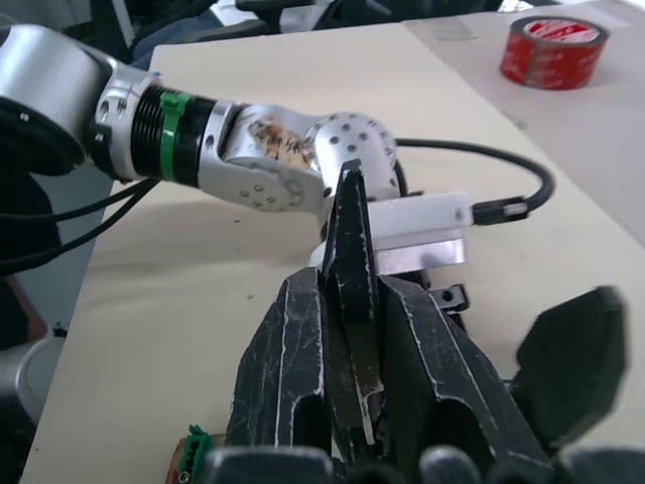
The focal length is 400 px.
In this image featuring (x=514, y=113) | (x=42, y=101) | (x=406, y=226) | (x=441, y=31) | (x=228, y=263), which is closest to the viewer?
(x=406, y=226)

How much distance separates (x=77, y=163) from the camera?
0.755ft

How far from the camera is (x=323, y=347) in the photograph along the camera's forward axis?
0.06 m

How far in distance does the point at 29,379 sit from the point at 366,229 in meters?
0.35

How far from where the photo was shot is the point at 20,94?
0.19m

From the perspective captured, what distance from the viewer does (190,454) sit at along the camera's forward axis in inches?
6.81

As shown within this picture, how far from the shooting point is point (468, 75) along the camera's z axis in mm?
480

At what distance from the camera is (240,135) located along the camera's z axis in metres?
0.23

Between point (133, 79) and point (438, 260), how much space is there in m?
0.20

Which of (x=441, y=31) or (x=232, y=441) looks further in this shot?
(x=441, y=31)

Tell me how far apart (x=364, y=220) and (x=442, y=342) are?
0.03m

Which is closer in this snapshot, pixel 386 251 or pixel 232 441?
pixel 232 441

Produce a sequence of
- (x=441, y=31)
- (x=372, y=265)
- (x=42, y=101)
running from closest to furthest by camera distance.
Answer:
(x=372, y=265) < (x=42, y=101) < (x=441, y=31)

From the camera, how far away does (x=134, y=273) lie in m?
0.26

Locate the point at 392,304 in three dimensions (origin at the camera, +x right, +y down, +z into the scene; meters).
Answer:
(0.014, 0.013, 0.080)

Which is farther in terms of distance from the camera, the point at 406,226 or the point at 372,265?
the point at 406,226

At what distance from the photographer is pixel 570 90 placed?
44.8 cm

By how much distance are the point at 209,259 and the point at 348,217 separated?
0.20m

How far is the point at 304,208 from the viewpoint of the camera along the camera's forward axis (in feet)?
0.80

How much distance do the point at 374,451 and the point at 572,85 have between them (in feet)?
1.61

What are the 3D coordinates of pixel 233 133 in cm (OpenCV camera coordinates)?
(-5.3, -6.0, 22.7)

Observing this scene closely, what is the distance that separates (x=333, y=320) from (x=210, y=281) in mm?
190

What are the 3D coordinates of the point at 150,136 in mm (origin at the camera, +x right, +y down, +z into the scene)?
(-99, -57, 222)
